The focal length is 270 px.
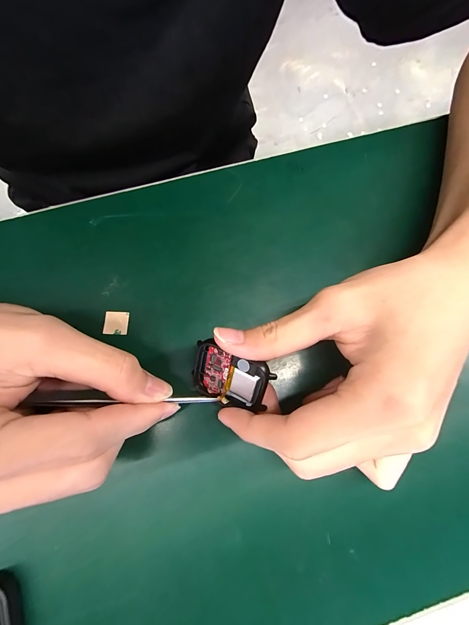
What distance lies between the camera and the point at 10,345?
117 mm

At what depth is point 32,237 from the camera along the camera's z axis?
0.202 m

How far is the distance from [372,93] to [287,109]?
39.7 centimetres

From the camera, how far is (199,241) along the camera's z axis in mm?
196

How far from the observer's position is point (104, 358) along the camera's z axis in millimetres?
129

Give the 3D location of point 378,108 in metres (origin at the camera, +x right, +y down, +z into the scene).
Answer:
(0.622, -0.883, 1.179)

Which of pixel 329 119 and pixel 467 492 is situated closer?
pixel 467 492

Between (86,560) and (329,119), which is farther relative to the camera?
(329,119)

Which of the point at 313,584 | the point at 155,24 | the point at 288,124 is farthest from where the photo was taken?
the point at 288,124

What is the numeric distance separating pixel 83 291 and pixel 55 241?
50 millimetres

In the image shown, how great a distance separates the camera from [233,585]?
14.5 cm

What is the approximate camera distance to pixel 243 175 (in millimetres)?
210

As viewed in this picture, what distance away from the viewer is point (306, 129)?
3.711ft

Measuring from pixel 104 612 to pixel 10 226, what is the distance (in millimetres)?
248

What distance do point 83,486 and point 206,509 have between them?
2.81 inches

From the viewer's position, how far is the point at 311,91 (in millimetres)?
1194

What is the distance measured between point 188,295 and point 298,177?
12.6 centimetres

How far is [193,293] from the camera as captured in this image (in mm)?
186

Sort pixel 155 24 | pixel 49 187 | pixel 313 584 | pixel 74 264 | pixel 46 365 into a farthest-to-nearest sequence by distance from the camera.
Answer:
pixel 49 187, pixel 155 24, pixel 74 264, pixel 313 584, pixel 46 365

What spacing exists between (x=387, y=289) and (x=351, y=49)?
5.715 feet

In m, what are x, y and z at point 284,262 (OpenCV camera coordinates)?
(0.035, -0.035, 0.194)

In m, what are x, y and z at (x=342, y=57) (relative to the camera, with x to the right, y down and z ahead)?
(0.503, -1.191, 1.274)

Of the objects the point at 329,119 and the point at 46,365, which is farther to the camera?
the point at 329,119
